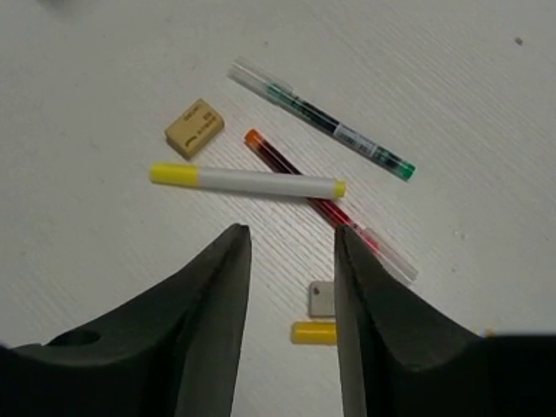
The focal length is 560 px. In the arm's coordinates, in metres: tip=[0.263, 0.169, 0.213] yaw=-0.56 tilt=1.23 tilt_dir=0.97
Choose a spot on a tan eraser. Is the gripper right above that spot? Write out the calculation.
Tan eraser: at (198, 124)
Where the gripper would land: (269, 313)
Offset right in the image ≈ -0.050 m
Offset up in the image ≈ 0.115 m
Image right, in the arm's axes = (cos(yaw), sin(yaw)) = (cos(-0.56), sin(-0.56)) = (0.847, -0.531)
Image up, in the arm's axes = (-sin(yaw), cos(yaw)) = (0.531, 0.847)
Move = offset right * image right + offset up * image up = -0.050 * (0.847, -0.531) + 0.115 * (0.531, 0.847) = (0.019, 0.124) m
New position = tip + move = (0.263, 0.169) + (0.019, 0.124) = (0.282, 0.293) m
Distance to move = sqrt(0.019^2 + 0.124^2) = 0.125 m
Lined up (within 0.02 m)? 0.125 >= 0.02, so no
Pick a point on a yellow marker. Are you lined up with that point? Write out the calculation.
Yellow marker: at (164, 174)
Where the gripper would land: (269, 313)
Offset right in the image ≈ -0.069 m
Offset up in the image ≈ 0.083 m
Image right, in the arm's axes = (cos(yaw), sin(yaw)) = (cos(-0.56), sin(-0.56)) = (0.847, -0.531)
Image up, in the arm's axes = (-sin(yaw), cos(yaw)) = (0.531, 0.847)
Move = offset right * image right + offset up * image up = -0.069 * (0.847, -0.531) + 0.083 * (0.531, 0.847) = (-0.014, 0.107) m
New position = tip + move = (0.263, 0.169) + (-0.014, 0.107) = (0.249, 0.276) m
Distance to move = sqrt((-0.014)^2 + 0.107^2) = 0.108 m
Lined up (within 0.02 m)? 0.108 >= 0.02, so no
